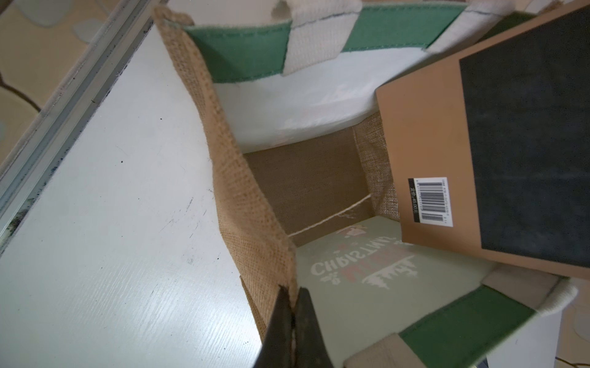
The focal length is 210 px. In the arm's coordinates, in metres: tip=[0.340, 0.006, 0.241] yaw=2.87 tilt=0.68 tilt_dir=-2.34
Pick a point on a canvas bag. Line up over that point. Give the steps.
Canvas bag: at (271, 215)
Going straight down, the gripper lands at: (239, 236)
Offset right in the picture ≈ -0.015 m (as if seen from straight overhead; perspective puts the point's pixel right of the landing spot)
Offset up in the picture ≈ 0.037 m
Picture right, in the arm's axes = (cos(yaw), sin(yaw)) = (cos(2.87), sin(2.87)) = (-0.963, 0.268)
Picture up, in the arm's axes = (-sin(yaw), cos(yaw)) = (-0.268, -0.963)
Move = offset right * picture right + offset up * picture up = -0.015 * (-0.963, 0.268) + 0.037 * (-0.268, -0.963) = (0.005, -0.040) m
New position = tip + move = (0.340, 0.006) + (0.005, -0.040) = (0.345, -0.034) m
Distance to move = sqrt(0.005^2 + (-0.040)^2) = 0.040 m
Lined up already (within 0.02 m)? 0.040 >= 0.02, so no
